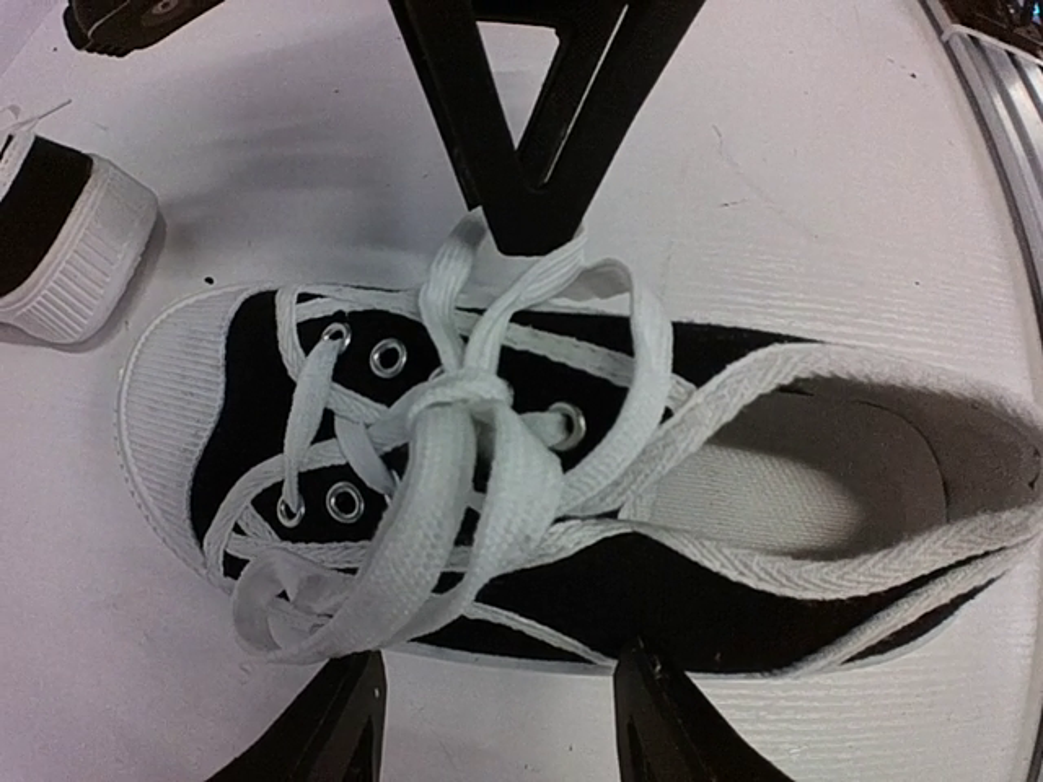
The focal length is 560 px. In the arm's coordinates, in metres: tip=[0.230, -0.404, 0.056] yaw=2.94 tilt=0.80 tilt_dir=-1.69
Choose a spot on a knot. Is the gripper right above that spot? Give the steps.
Knot: pixel (468, 386)
Going straight down, the gripper lands at: (513, 654)
Offset right in the image ≈ -0.005 m
Offset up in the image ≈ 0.047 m
Image right, in the arm's axes = (cos(yaw), sin(yaw)) = (cos(2.94), sin(2.94)) = (-0.980, 0.200)
Image up, in the arm's axes = (-sin(yaw), cos(yaw)) = (-0.200, -0.980)
Move = offset right · image right + offset up · image up = -0.005 · (-0.980, 0.200) + 0.047 · (-0.200, -0.980) = (-0.005, -0.047) m
Target = tip + move = (0.230, -0.404) + (-0.005, -0.047) = (0.225, -0.451) m
Length of the move = √((-0.005)² + (-0.047)²) = 0.047 m
Lined up (within 0.02 m)? 0.047 ≥ 0.02, so no
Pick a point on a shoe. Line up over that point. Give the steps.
Shoe: pixel (77, 220)
Going straight down, the gripper lands at: (513, 654)
Offset right in the image ≈ -0.153 m
Offset up in the image ≈ 0.121 m
Image right, in the arm's axes = (cos(yaw), sin(yaw)) = (cos(2.94), sin(2.94)) = (-0.980, 0.200)
Image up, in the arm's axes = (-sin(yaw), cos(yaw)) = (-0.200, -0.980)
Move = offset right · image right + offset up · image up = -0.153 · (-0.980, 0.200) + 0.121 · (-0.200, -0.980) = (0.126, -0.149) m
Target = tip + move = (0.230, -0.404) + (0.126, -0.149) = (0.356, -0.553) m
Length of the move = √(0.126² + (-0.149)²) = 0.195 m
Lined up before moving (within 0.02 m)? 0.195 ≥ 0.02, so no
